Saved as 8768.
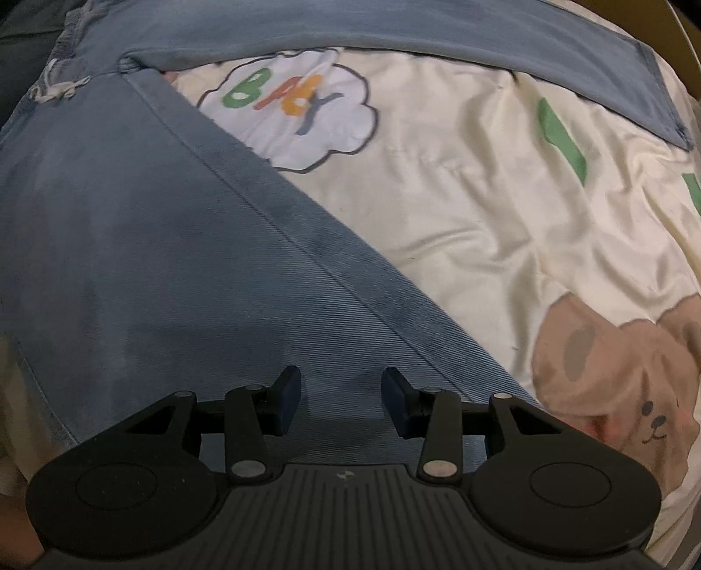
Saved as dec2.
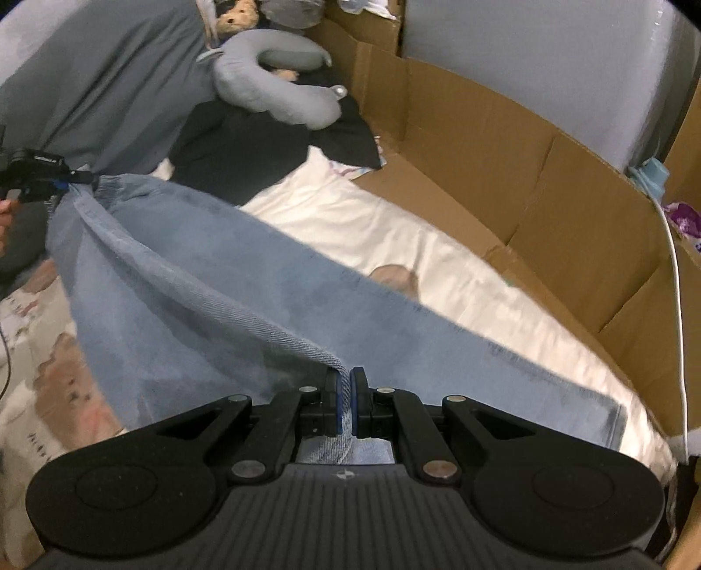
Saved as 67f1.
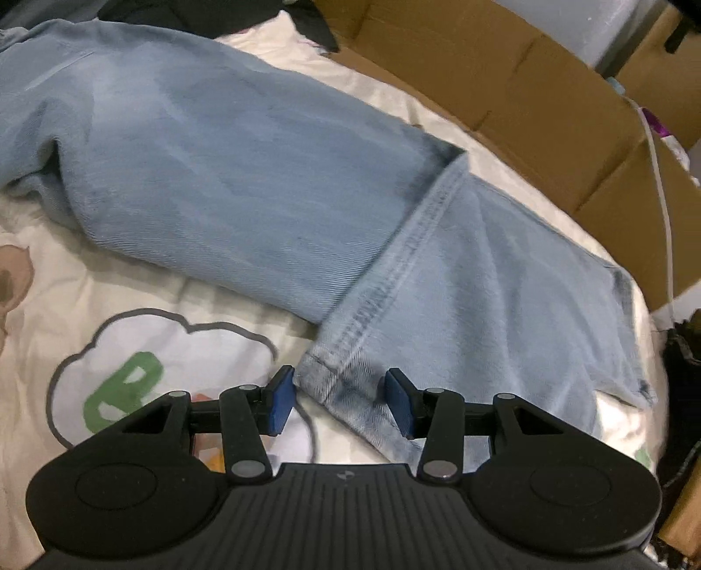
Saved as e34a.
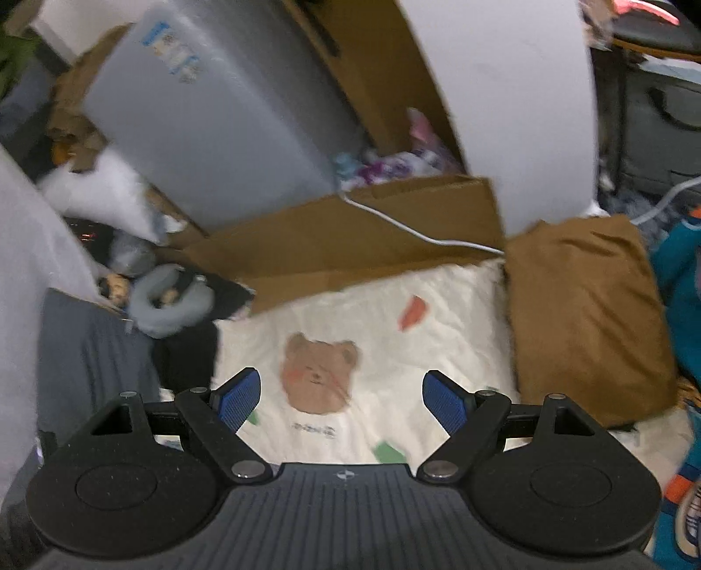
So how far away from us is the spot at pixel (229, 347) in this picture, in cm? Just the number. 84.5
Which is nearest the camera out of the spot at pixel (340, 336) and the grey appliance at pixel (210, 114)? grey appliance at pixel (210, 114)
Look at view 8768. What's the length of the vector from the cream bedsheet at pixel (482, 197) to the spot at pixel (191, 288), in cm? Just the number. 17.2
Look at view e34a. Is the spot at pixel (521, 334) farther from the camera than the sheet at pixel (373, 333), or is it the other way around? sheet at pixel (373, 333)
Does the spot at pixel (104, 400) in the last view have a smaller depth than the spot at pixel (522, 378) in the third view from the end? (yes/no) no
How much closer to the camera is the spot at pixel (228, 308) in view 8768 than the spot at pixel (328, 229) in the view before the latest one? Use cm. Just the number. 4.2
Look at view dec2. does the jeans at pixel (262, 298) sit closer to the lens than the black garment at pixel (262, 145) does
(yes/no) yes
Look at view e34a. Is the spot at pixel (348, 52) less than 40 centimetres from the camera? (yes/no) no
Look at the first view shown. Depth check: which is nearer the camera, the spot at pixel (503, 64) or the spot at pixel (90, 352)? spot at pixel (90, 352)
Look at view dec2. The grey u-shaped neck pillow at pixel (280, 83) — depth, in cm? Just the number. 45.8
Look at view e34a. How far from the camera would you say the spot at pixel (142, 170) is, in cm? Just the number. 68.7
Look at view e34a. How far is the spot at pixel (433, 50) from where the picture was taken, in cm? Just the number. 32.9
